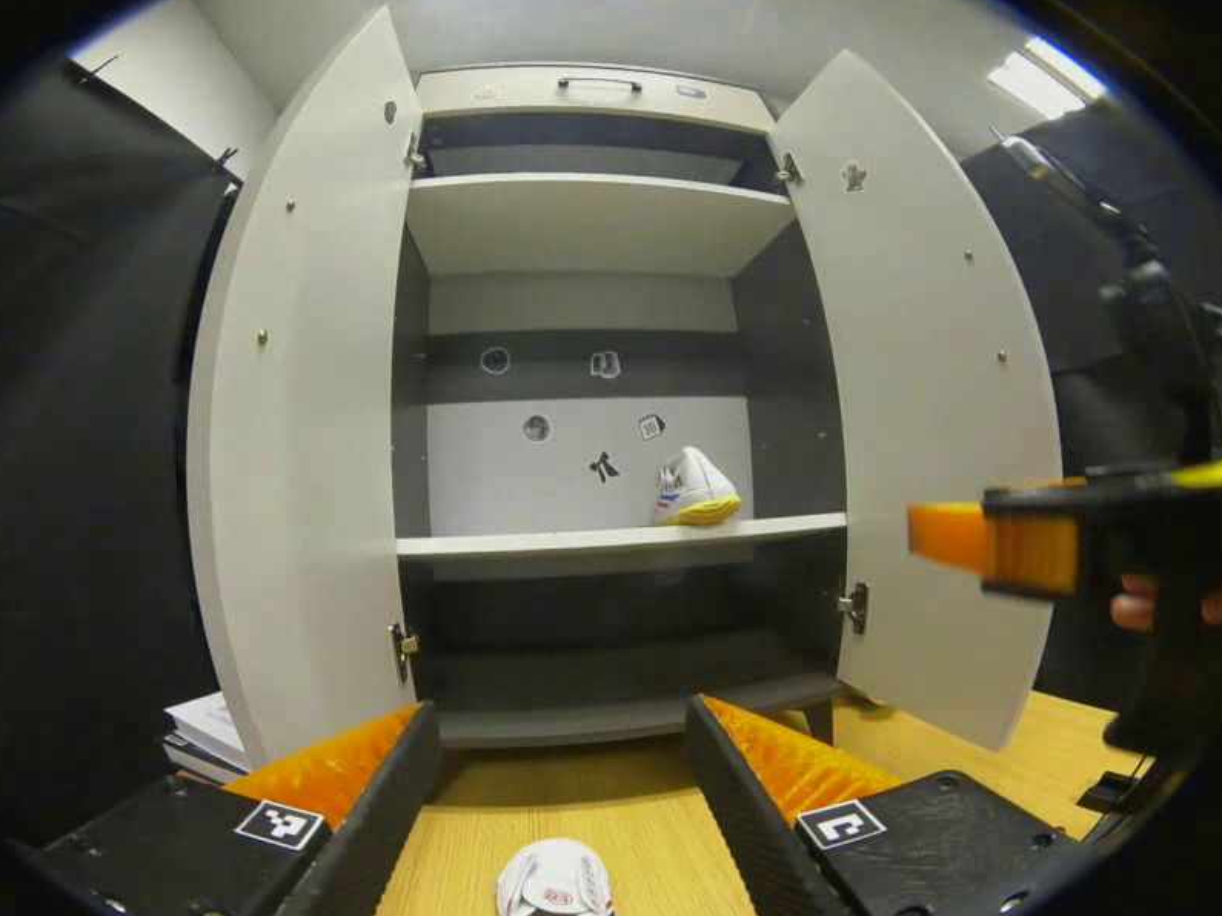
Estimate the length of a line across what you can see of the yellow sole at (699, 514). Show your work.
True span ≈ 7.4 cm
Edge pixels: (663, 524), (742, 504)
Span in the image = √((742 − 663)² + (524 − 504)²) = 81 px
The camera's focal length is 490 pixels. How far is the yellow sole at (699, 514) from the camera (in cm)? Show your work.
Depth = focal length × true span / span in the image = 490 × 7.4 / 81 = 44.8 cm
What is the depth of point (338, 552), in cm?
28.2
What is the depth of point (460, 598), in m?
0.625
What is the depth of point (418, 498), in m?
0.600
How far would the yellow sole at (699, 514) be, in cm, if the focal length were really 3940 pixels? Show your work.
Depth = focal length × true span / span in the image = 3940 × 7.4 / 81 = 360.0 cm
